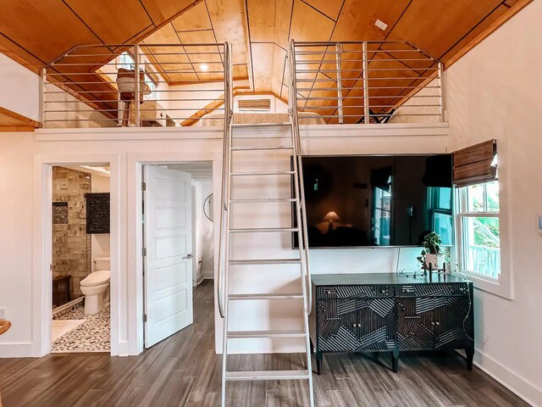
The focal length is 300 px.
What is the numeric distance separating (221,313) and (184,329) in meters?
2.09

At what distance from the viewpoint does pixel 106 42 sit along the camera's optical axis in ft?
11.3

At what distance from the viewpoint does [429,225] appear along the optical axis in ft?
9.86

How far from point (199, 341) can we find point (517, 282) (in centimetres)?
317

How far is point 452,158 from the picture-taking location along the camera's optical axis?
302 centimetres

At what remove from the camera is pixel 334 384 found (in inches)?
101

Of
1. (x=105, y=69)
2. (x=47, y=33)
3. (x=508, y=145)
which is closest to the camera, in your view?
(x=508, y=145)

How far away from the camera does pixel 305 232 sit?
7.57 ft

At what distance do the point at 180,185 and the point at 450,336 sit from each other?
135 inches

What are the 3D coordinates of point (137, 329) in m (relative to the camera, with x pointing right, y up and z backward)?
(-1.42, -1.34, -3.18)

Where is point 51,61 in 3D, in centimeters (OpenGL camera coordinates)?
(-240, 155, -326)

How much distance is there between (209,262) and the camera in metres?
6.78

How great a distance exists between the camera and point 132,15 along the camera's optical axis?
131 inches

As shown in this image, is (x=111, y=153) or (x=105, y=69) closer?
(x=111, y=153)

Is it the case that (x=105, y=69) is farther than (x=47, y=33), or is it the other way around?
(x=105, y=69)

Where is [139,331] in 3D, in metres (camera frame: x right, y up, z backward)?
(-1.42, -1.37, -3.20)

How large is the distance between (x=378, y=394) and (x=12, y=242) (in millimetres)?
3890

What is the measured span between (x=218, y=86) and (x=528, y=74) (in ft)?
19.1

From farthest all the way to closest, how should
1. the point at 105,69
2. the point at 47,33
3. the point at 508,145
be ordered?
the point at 105,69 > the point at 47,33 > the point at 508,145

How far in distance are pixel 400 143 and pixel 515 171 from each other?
3.63 feet

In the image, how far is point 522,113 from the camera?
2.31 metres

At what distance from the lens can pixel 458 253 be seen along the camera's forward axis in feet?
10.1

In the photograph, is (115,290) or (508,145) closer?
(508,145)
